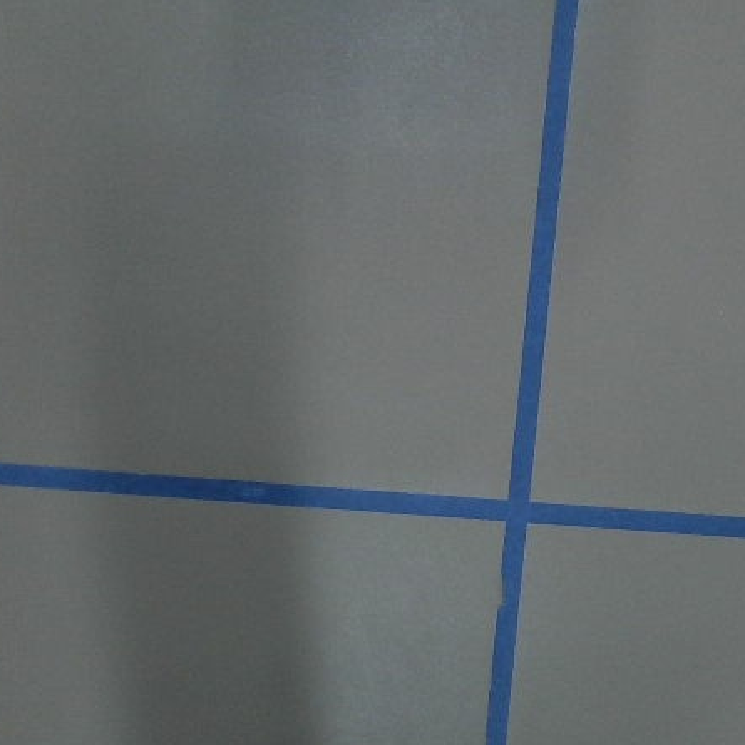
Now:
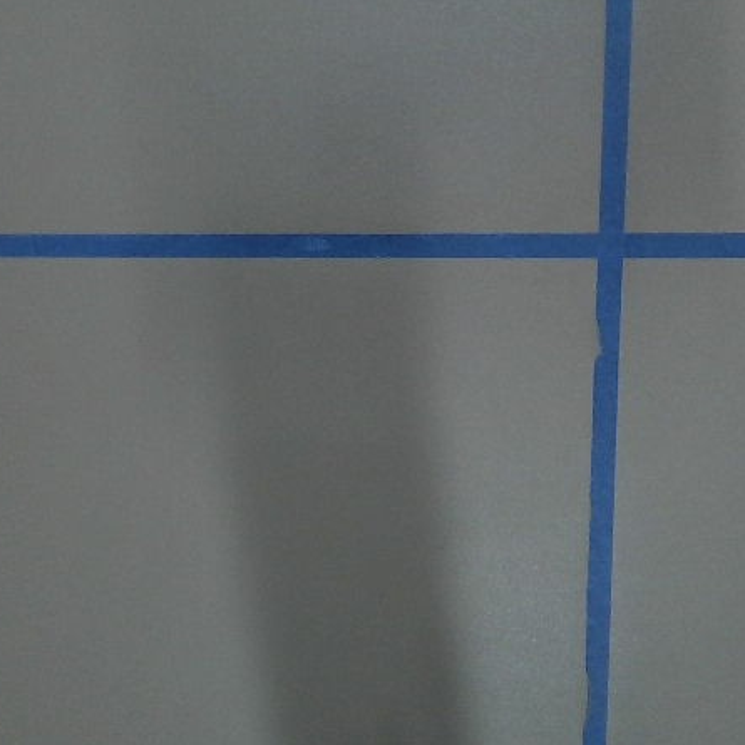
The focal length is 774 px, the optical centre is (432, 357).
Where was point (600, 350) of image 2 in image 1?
[501, 597]
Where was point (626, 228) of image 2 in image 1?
[532, 498]
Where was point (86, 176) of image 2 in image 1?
[32, 407]
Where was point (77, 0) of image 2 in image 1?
[41, 245]
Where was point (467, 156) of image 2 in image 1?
[397, 421]
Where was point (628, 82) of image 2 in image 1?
[539, 372]
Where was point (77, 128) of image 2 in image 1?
[28, 361]
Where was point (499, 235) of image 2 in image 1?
[420, 491]
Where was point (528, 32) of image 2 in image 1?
[458, 321]
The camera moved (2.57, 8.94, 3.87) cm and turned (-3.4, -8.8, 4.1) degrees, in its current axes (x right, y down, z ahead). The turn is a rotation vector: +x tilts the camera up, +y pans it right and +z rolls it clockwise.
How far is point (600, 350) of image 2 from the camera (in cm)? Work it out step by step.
Match in image 1: (501, 597)
Lens distortion: small
Corrected for the turn = (501, 597) rotated by (3.4, 8.8, -4.1) degrees = (637, 543)
Shift in y = 543 - 350 = 193 px
Pixels from centre = 543 - 357 = 186 px
Depth = (focal length * move down - pixels from centre * move ahead) / shift = (774 * 8.94 - 186 * 3.87) / 193 = (6919.56 - 719.82) / 193 = 6199.74 / 193 = 32.1 cm
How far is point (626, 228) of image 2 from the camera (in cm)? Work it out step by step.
Match in image 1: (532, 498)
Lens distortion: small
Corrected for the turn = (532, 498) rotated by (3.4, 8.8, -4.1) degrees = (663, 443)
Shift in y = 443 - 228 = 215 px
Pixels from centre = 443 - 357 = 86 px
Depth = (focal length * move down - pixels from centre * move ahead) / shift = (774 * 8.94 - 86 * 3.87) / 215 = (6919.56 - 332.82) / 215 = 6586.74 / 215 = 30.6 cm
